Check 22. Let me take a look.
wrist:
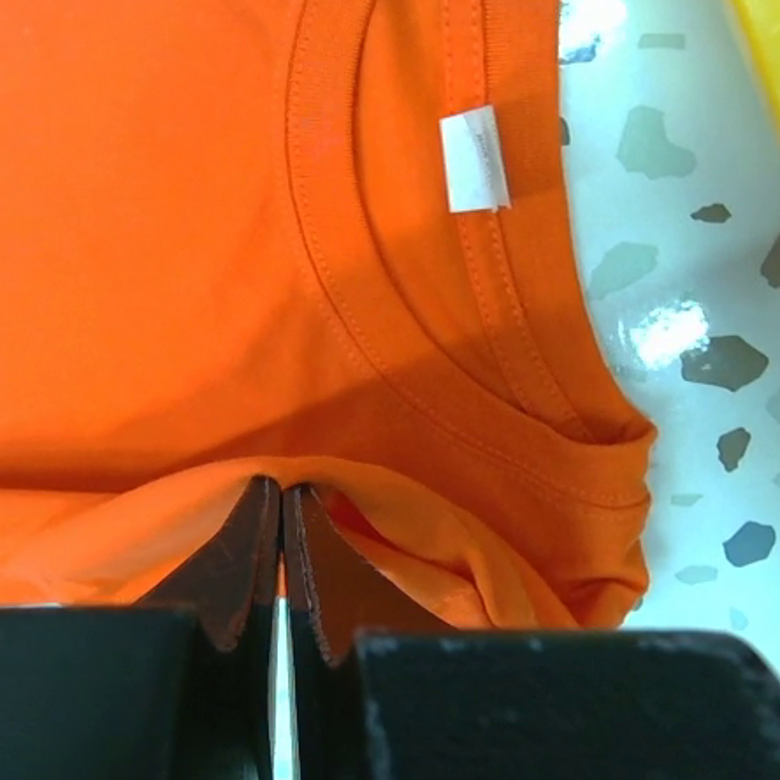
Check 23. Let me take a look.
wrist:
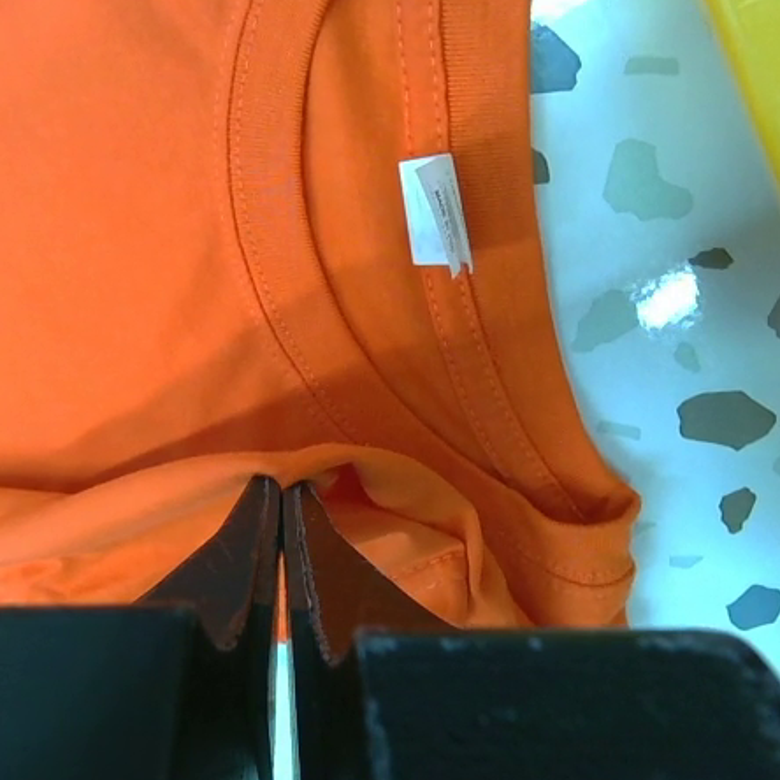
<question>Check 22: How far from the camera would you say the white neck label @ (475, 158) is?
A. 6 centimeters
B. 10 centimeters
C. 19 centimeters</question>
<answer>C</answer>
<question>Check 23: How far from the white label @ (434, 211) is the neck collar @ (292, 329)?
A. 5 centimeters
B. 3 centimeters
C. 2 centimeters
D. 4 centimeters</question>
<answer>A</answer>
